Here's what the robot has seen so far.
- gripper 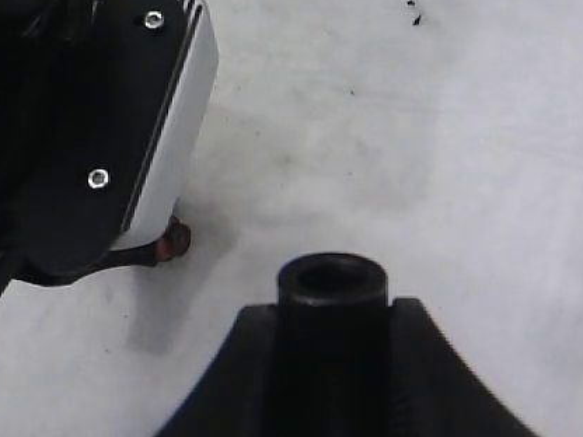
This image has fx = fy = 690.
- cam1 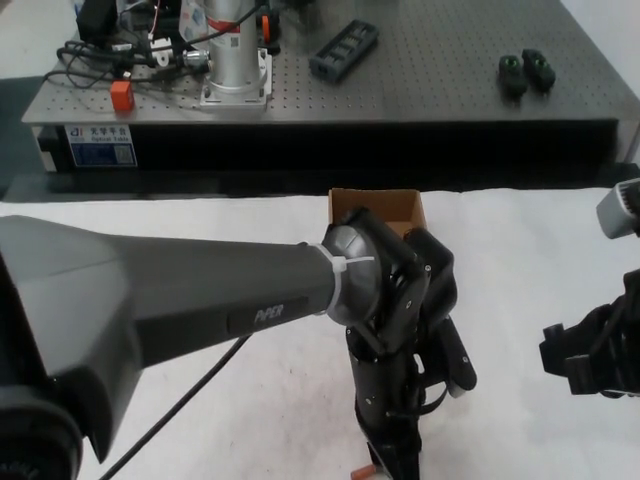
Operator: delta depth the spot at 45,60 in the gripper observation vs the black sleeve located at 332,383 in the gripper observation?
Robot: 0.07 meters.
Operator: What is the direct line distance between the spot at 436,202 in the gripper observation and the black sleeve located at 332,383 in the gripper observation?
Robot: 0.20 meters.
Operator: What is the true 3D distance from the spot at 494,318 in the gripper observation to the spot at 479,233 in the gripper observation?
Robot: 0.04 meters.
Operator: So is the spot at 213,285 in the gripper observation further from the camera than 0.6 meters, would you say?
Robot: No.
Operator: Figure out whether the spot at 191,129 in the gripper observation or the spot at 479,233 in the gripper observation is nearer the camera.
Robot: The spot at 191,129 in the gripper observation.
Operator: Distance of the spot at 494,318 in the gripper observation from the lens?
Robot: 0.28 meters.
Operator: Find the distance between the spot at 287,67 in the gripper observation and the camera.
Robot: 0.33 meters.
